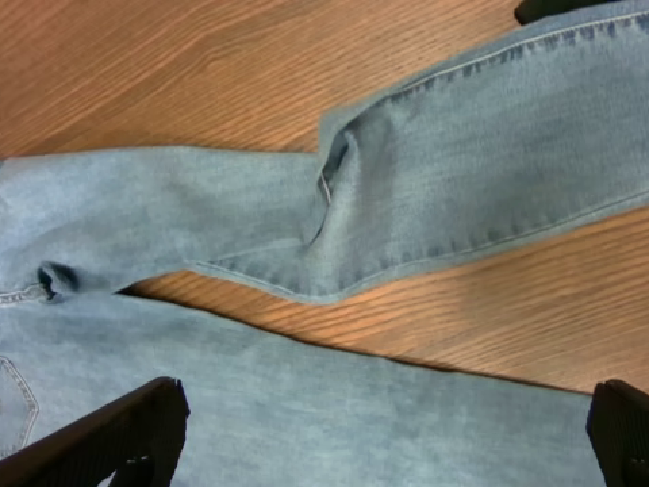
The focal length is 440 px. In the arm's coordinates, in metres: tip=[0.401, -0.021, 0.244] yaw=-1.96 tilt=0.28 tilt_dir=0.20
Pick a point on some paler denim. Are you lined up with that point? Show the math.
Paler denim: pixel (557, 129)
Spot straight below the gripper: (440, 224)
Offset right in the picture ≈ 0.080 m
Offset up in the picture ≈ 0.071 m
Picture right, in the arm's axes = (cos(yaw), sin(yaw)) = (cos(-1.96), sin(-1.96)) = (-0.379, -0.925)
Picture up, in the arm's axes = (-sin(yaw), cos(yaw)) = (0.925, -0.379)
Move = offset right · picture right + offset up · picture up = 0.080 · (-0.379, -0.925) + 0.071 · (0.925, -0.379) = (0.035, -0.101) m
Goal = tip + move = (0.401, -0.021) + (0.035, -0.101) = (0.436, -0.122) m
Distance to move = √(0.035² + (-0.101)²) = 0.107 m
Lined up (within 0.02 m)? 0.107 ≥ 0.02, so no
